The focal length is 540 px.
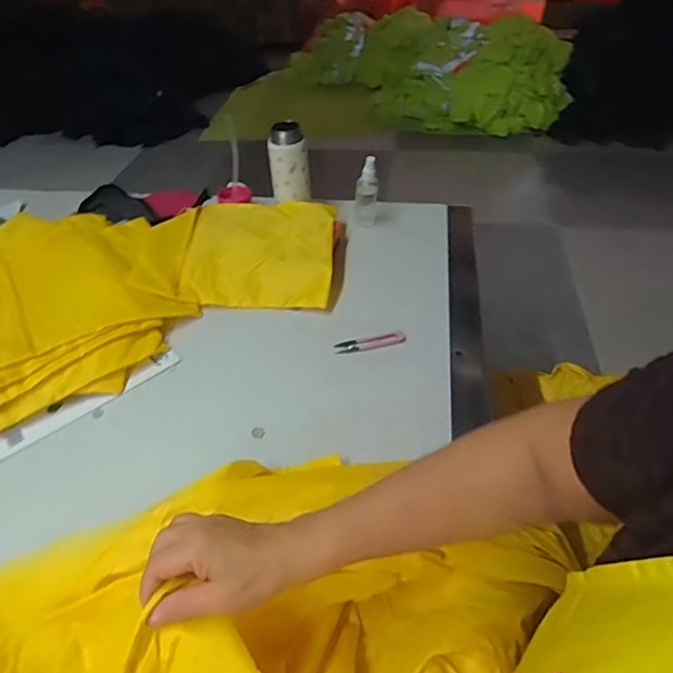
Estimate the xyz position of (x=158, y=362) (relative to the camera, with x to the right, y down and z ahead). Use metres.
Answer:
(-0.261, 0.037, 0.771)

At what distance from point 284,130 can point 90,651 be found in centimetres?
79.6

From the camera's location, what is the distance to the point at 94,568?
0.500 metres

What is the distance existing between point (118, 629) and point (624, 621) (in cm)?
38.7

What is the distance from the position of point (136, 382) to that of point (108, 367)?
0.047 meters

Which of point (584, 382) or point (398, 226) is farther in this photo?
point (584, 382)

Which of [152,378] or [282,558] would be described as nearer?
[282,558]

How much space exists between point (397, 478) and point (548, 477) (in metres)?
0.105

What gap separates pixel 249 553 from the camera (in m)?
0.392

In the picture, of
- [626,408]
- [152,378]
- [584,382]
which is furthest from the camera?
[584,382]

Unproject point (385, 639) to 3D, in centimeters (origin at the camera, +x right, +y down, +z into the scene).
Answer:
(4.3, 27.2, 50.4)

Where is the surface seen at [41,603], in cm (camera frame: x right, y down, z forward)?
(-27.9, 25.1, 50.5)

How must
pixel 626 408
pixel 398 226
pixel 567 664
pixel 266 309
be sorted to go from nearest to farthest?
pixel 567 664
pixel 626 408
pixel 266 309
pixel 398 226

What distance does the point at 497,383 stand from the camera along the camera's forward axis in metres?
1.241

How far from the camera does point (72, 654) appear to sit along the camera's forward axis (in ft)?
1.607

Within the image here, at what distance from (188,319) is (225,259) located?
12.2 centimetres

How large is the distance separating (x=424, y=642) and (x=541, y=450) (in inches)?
8.98

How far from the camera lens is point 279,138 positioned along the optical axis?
3.030 ft

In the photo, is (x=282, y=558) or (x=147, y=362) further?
(x=147, y=362)

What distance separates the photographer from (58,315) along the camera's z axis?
0.779m

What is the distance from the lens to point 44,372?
700 millimetres

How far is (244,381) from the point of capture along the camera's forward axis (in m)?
0.732

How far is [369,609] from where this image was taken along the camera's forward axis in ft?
1.703
